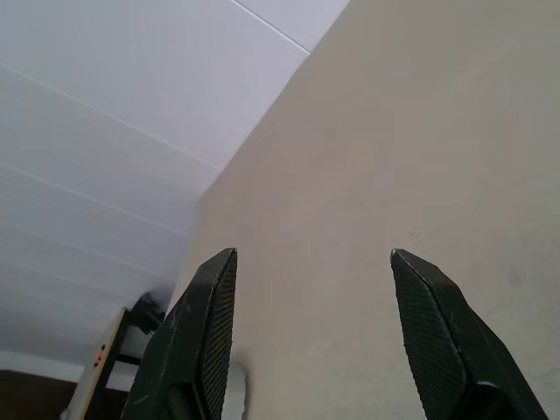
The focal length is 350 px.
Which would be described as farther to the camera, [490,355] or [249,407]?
[249,407]

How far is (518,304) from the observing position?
0.500ft

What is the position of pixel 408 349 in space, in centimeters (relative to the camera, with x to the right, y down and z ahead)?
(3.6, 3.9, 9.3)

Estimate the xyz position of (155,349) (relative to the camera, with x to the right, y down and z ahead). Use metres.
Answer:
(-0.024, 0.028, 0.068)

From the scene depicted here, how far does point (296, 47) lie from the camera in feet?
2.024

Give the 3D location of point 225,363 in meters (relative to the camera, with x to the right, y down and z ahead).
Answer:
(-0.013, 0.038, 0.084)

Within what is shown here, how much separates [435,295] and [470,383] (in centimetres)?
2.0

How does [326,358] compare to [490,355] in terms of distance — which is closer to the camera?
[490,355]

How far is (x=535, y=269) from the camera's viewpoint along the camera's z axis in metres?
0.153

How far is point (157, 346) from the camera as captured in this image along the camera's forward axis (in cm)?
6.8

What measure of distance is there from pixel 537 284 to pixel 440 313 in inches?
4.30

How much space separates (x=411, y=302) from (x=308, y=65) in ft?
1.954

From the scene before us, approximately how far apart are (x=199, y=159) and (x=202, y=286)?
77.1cm

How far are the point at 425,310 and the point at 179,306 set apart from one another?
0.185 feet

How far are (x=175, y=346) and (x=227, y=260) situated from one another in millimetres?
33

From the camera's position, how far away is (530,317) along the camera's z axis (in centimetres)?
14.7

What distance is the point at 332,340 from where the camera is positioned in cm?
25.0

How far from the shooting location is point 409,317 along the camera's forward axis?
9.2 centimetres

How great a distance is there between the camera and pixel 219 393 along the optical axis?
2.97 inches

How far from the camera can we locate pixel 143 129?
762 mm
